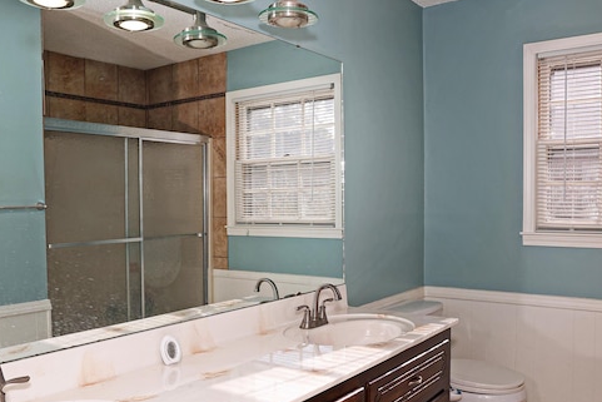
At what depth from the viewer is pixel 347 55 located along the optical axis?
2957 mm

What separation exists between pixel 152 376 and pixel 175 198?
1.99 ft

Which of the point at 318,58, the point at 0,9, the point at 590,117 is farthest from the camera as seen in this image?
the point at 590,117

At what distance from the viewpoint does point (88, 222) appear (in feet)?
5.58

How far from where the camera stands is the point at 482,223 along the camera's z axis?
11.5ft

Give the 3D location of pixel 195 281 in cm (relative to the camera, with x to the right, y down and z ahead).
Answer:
(-38, 29, 207)

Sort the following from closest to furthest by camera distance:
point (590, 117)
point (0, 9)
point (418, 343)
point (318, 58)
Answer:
1. point (0, 9)
2. point (418, 343)
3. point (318, 58)
4. point (590, 117)

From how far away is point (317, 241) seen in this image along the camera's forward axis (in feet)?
8.94

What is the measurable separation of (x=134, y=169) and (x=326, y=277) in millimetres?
1223

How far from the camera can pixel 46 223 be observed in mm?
1590

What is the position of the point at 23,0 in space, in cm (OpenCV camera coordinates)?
(-74, -53, 157)

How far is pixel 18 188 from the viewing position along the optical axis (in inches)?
60.3

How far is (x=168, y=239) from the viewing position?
6.45ft

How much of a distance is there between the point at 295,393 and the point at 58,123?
1002 millimetres

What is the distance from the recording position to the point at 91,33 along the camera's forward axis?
1.76 metres

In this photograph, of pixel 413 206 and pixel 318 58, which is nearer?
pixel 318 58

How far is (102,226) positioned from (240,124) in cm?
77

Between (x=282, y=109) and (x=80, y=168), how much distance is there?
105cm

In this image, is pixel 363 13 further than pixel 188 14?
Yes

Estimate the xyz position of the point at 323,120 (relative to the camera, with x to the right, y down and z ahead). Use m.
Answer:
(0.11, -0.38, 2.74)

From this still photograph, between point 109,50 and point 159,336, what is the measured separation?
917mm

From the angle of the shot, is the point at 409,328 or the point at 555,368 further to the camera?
the point at 555,368

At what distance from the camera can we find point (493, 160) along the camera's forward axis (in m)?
3.48
